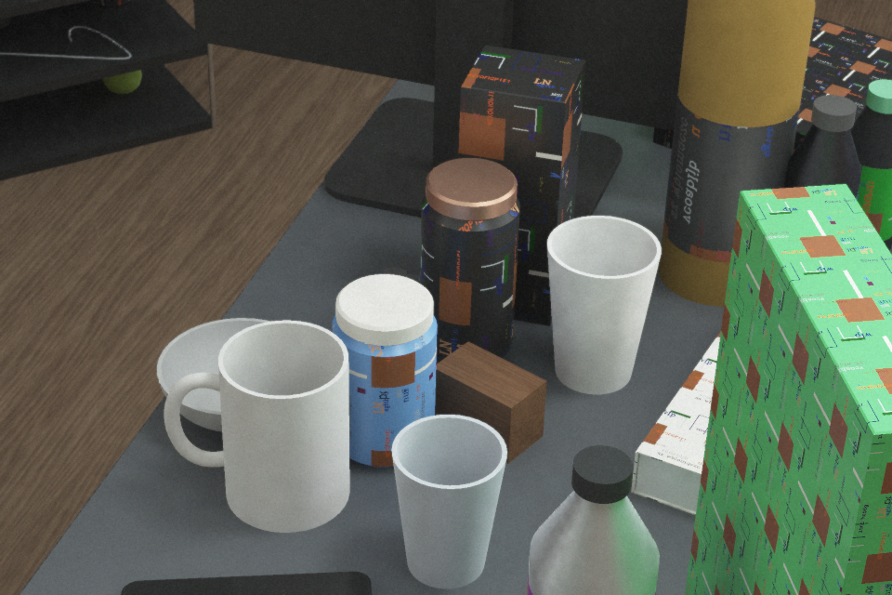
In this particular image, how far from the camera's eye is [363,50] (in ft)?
4.89

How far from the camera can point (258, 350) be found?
1165 mm

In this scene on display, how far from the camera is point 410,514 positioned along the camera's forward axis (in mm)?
1089

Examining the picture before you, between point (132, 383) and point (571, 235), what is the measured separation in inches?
52.02

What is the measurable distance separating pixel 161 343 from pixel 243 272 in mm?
205

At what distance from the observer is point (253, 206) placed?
2.85m

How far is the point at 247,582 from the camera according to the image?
3.636ft

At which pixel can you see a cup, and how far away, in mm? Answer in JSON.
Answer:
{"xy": [448, 512], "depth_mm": 1073}

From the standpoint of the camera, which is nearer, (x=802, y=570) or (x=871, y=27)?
(x=802, y=570)

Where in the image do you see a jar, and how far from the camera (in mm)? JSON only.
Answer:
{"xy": [470, 253], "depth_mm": 1237}

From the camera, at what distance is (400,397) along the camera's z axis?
46.14 inches

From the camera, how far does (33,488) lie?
2.30 meters

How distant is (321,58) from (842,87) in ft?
1.45

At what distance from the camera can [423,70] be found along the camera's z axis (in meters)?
1.48

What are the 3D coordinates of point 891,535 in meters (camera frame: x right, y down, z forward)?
(0.199, 0.106, 0.815)

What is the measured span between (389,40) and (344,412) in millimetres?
442

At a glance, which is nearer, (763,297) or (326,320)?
(763,297)

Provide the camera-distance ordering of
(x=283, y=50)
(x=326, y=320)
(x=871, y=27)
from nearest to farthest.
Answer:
1. (x=326, y=320)
2. (x=283, y=50)
3. (x=871, y=27)

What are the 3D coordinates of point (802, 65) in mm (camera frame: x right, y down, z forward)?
(250, -163, 1278)
